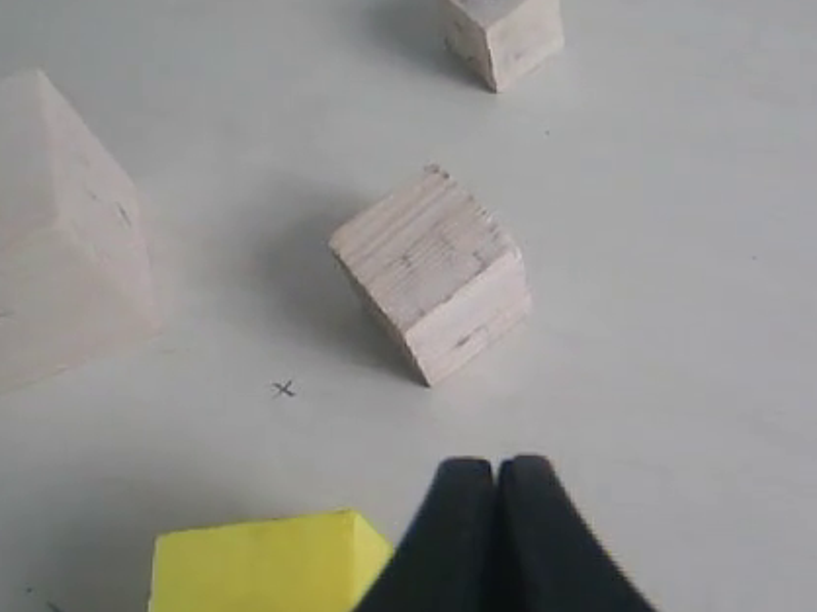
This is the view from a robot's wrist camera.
Which of the small pale cube seen at column 499, row 10 or the medium pale cube seen at column 432, row 272 sits with a smaller gap to the image's upper border?
the small pale cube
If the picture were flipped upside down, would the small pale cube seen at column 499, row 10 be below the medium pale cube seen at column 432, row 272?
yes
